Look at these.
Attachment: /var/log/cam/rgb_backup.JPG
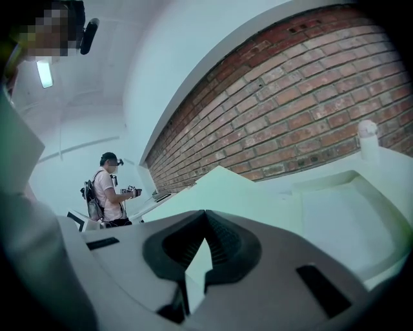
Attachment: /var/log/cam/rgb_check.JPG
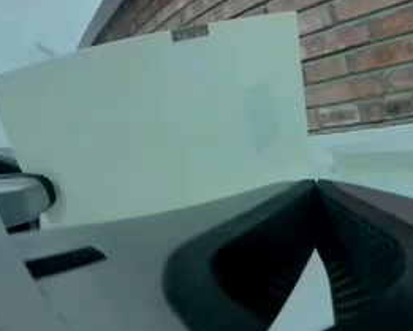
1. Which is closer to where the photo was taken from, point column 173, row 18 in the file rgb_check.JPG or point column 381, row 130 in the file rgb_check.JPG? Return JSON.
{"result": "point column 381, row 130 in the file rgb_check.JPG"}
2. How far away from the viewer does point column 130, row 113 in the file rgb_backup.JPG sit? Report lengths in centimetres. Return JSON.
{"result_cm": 125.1}
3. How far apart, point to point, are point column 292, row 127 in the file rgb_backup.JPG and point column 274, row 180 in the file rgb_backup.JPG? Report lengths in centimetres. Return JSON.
{"result_cm": 25.3}
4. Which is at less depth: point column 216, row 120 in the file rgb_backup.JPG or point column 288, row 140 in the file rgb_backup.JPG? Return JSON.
{"result": "point column 288, row 140 in the file rgb_backup.JPG"}
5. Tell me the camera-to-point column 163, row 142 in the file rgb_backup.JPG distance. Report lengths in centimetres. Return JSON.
{"result_cm": 101.1}
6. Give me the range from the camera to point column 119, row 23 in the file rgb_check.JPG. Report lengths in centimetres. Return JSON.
{"result_cm": 117.2}
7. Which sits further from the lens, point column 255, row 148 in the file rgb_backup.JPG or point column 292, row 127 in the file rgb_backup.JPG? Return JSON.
{"result": "point column 255, row 148 in the file rgb_backup.JPG"}
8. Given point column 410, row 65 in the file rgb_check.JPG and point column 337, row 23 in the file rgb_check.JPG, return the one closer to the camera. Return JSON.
{"result": "point column 410, row 65 in the file rgb_check.JPG"}
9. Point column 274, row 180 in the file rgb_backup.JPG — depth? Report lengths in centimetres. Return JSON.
{"result_cm": 40.6}
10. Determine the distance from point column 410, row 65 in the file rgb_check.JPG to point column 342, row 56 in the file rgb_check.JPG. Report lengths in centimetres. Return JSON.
{"result_cm": 14.8}
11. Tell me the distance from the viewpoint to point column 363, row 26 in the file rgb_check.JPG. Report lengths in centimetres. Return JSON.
{"result_cm": 33.4}
